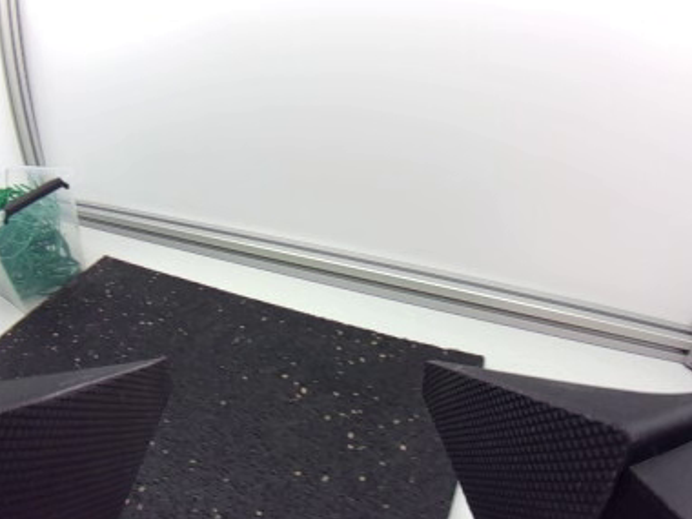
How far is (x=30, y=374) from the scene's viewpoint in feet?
1.258

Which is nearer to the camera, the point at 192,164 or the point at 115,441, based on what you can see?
the point at 115,441

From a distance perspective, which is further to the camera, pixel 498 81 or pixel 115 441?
pixel 498 81

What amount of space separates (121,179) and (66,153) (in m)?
0.187

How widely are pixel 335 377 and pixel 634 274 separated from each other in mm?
407

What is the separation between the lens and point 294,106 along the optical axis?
515mm

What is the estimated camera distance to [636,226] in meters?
0.424

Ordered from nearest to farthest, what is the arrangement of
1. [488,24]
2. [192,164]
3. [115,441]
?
[115,441]
[488,24]
[192,164]

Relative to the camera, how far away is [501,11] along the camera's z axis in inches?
14.46

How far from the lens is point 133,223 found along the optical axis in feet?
2.233

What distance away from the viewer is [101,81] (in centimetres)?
59.8

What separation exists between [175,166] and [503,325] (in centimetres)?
56.1

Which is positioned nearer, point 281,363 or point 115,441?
point 115,441

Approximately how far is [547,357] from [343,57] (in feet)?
1.441

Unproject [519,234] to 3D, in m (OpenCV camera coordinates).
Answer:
(0.221, -0.032, 0.493)

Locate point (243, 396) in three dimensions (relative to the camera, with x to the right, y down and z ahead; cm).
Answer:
(-10.2, 13.9, 39.4)

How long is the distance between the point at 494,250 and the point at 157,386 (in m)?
0.492

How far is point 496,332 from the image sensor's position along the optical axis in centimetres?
50.1

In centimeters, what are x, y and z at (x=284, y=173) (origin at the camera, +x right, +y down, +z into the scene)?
(-8.5, -12.1, 57.3)

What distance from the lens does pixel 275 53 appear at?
0.483m

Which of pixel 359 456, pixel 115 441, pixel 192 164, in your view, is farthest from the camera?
pixel 192 164

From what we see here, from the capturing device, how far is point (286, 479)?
1.039 feet

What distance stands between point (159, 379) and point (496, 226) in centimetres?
47.8
